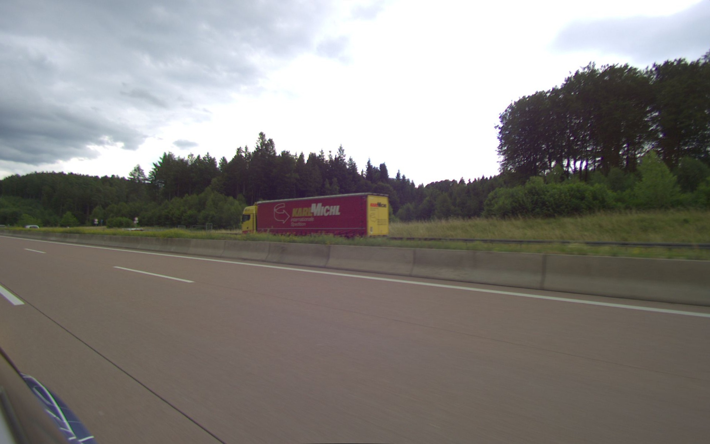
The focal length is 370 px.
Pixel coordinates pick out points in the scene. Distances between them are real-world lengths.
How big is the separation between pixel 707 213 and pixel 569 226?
27.8 feet

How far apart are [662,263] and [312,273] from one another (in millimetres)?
8375

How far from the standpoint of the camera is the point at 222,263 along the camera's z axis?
47.0ft

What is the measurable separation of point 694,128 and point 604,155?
13.4m

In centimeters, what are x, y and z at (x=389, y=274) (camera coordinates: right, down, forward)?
(119, 156, 1101)

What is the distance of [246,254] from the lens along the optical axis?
1632cm

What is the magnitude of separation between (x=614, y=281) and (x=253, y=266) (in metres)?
10.5

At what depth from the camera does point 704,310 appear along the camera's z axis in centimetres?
602

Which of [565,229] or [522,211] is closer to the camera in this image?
[565,229]

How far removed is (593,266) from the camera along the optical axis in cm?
796

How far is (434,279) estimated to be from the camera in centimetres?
991

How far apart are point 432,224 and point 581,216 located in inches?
522

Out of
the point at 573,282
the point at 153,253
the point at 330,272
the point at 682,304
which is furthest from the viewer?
the point at 153,253

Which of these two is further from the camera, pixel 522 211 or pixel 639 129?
pixel 639 129

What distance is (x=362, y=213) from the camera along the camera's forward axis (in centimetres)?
2686

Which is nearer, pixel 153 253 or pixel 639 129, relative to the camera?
pixel 153 253

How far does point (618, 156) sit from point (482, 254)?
257 feet

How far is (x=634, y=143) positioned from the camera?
7280cm

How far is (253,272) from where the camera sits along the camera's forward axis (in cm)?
1164

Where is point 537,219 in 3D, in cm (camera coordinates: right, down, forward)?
(1663, -14, 3272)

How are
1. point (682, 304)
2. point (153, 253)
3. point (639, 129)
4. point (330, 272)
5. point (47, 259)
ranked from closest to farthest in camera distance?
1. point (682, 304)
2. point (330, 272)
3. point (47, 259)
4. point (153, 253)
5. point (639, 129)

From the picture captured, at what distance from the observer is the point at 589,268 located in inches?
315

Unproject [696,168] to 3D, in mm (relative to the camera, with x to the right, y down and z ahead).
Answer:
(46344, -6714, 49290)
